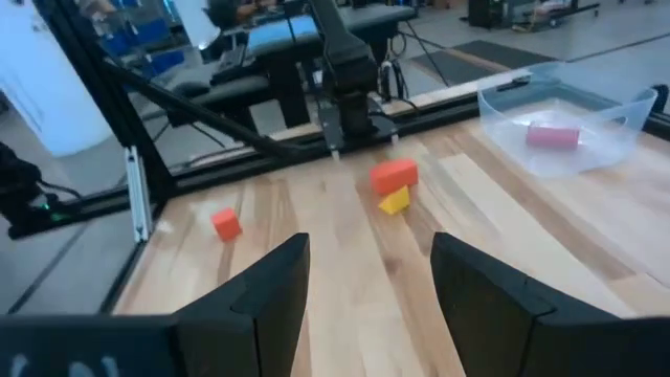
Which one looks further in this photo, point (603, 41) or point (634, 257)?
point (603, 41)

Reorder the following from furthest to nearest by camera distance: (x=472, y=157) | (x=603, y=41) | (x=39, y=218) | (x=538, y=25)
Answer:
1. (x=538, y=25)
2. (x=603, y=41)
3. (x=39, y=218)
4. (x=472, y=157)

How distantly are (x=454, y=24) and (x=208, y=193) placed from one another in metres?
5.429

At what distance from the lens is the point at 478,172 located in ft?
1.533

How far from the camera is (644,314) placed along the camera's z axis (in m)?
0.264

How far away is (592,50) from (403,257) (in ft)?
11.904

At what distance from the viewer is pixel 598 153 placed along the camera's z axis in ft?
1.348

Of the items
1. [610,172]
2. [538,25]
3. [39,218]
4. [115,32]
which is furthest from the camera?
[115,32]

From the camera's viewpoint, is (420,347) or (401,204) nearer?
(420,347)

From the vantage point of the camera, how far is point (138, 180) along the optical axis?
0.529 m

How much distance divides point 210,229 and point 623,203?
1.676 ft

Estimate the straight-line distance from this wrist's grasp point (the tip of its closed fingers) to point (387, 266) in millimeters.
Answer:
264

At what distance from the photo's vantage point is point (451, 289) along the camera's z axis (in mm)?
89

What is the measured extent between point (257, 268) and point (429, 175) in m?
0.436

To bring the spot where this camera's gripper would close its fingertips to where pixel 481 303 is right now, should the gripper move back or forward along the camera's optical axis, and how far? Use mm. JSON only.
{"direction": "back", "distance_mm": 35}

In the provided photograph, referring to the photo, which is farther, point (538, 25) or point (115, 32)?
point (115, 32)

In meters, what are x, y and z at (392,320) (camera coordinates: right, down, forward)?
(0.048, 0.118, 0.306)

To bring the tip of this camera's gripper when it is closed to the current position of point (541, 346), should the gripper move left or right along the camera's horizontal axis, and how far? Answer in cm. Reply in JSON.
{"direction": "right", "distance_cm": 2.3}

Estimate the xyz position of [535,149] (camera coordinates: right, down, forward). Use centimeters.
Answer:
(24.2, -5.1, 41.6)

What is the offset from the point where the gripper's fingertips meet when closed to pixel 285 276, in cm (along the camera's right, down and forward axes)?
(-2.2, 0.0, -3.5)

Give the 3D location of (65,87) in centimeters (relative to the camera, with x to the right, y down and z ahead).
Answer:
(-268.2, -101.2, 328.7)

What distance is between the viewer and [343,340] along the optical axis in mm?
301

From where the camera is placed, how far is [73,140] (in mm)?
3440

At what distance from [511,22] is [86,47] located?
15.691 ft

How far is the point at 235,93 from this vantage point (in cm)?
91.2

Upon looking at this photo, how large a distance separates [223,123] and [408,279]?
1.266 ft

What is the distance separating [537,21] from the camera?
12.824ft
